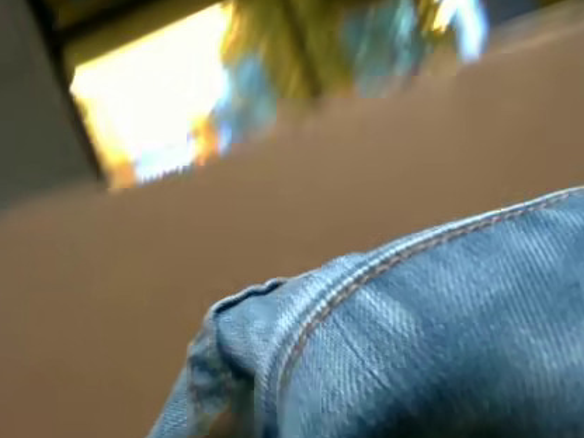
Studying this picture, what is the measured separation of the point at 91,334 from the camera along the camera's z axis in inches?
18.01

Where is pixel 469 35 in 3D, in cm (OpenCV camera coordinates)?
(69.0, -71.2, 171.8)

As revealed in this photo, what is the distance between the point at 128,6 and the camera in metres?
1.995

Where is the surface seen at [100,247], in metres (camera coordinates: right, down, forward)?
(-0.177, 0.027, 0.436)

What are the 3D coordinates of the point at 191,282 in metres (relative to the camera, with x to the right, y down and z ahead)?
(-0.092, 0.059, 0.429)

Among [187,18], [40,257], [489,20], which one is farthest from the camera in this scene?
[187,18]

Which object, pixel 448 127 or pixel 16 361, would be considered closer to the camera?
pixel 448 127

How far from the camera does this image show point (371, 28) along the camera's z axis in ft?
5.937

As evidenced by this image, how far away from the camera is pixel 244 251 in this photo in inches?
16.38

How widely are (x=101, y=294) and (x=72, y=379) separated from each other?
103mm

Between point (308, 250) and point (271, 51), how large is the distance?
1.680m

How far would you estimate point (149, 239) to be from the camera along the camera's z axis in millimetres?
426

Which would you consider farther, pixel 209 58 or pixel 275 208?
pixel 209 58

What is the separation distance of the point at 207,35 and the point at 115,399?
1786 millimetres

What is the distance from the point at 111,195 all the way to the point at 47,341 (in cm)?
17.1

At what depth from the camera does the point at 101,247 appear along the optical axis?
1.428ft

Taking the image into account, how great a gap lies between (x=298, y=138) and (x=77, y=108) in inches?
79.68

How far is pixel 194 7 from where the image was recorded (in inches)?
76.44

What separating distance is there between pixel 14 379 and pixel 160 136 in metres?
1.738

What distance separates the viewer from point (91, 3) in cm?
202.2

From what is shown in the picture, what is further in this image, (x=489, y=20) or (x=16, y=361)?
(x=489, y=20)

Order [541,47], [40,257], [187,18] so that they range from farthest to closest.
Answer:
1. [187,18]
2. [40,257]
3. [541,47]

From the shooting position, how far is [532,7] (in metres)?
1.647
